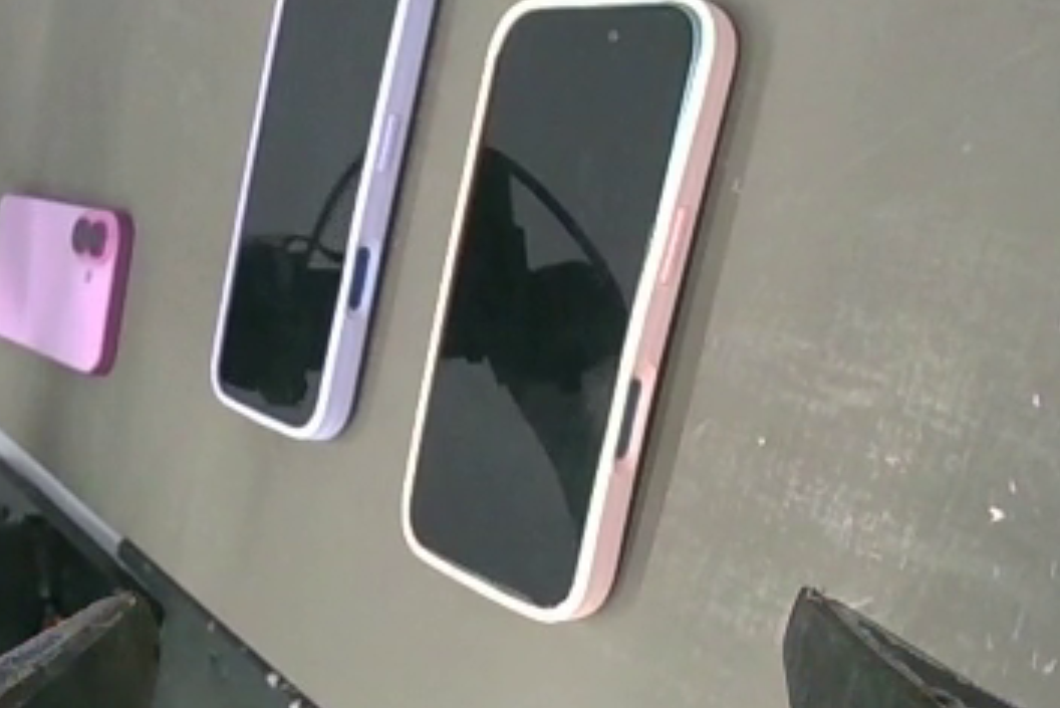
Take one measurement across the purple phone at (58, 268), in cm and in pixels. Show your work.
Real size ≈ 6.9 cm
Edges: (44, 355), (69, 206)
Size in the image = √((69 − 44)² + (355 − 206)²) = 151 px
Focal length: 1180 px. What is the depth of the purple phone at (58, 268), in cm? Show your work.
Depth = focal length × real size ÷ size in the image = 1180 × 6.9 ÷ 151 = 53.9 cm
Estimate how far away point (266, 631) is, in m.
0.40
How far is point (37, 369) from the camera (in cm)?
56.6
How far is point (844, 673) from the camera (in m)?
0.12
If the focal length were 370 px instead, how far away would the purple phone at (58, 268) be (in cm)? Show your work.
Depth = focal length × real size ÷ size in the image = 370 × 6.9 ÷ 151 = 16.9 cm
